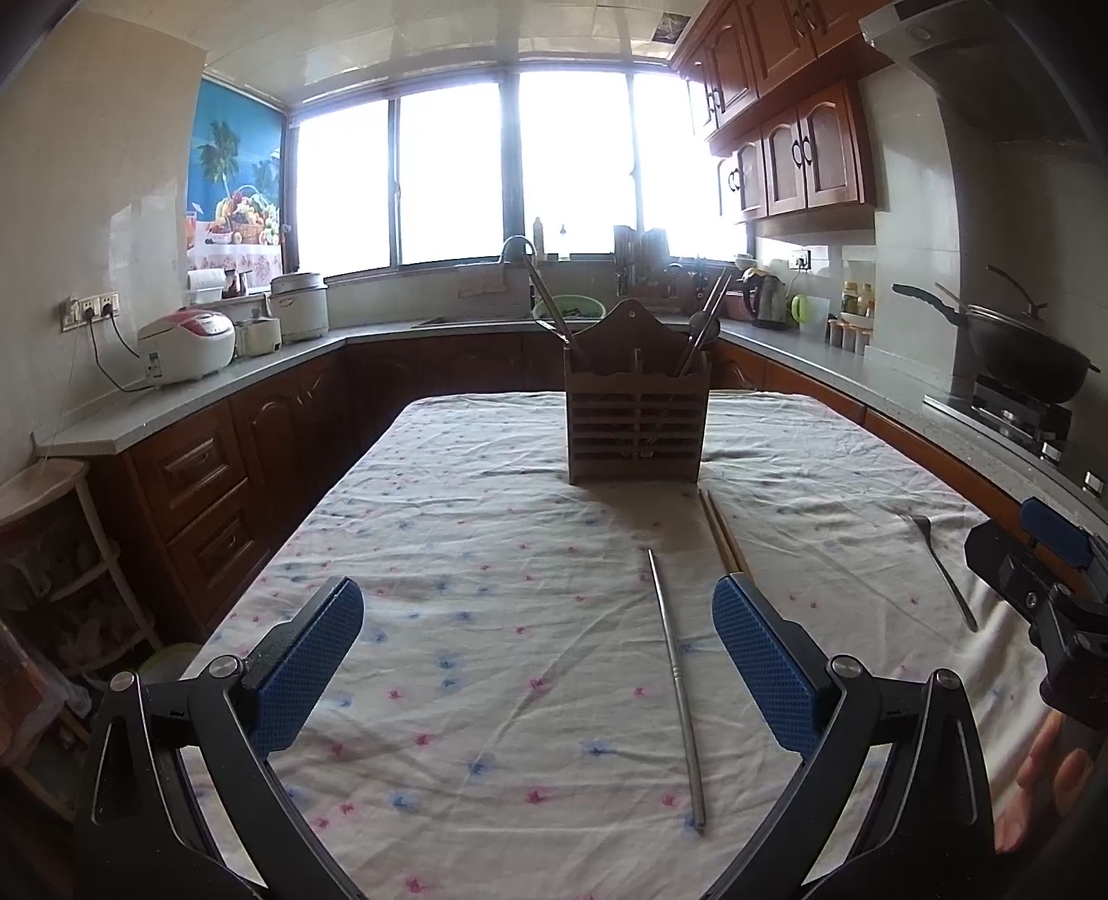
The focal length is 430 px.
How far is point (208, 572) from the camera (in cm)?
79.3
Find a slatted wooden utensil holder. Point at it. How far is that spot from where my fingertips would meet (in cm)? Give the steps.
Where the fingertips would meet: pixel (532, 565), depth: about 13.1 cm
Slatted wooden utensil holder: pixel (632, 417), depth: about 41.5 cm
Forward = object depth - fingertip depth = 41.5 - 13.1 = 28.4 cm
Right of the fingertips: about 9.9 cm
Down from the fingertips: about -7.2 cm
Straight-line distance = sqrt(forward^2 + right^2 + down^2) = sqrt(28.4^2 + 9.9^2 + (-7.2)^2) = 30.9 cm
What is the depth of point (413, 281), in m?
1.996
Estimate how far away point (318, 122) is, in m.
1.749
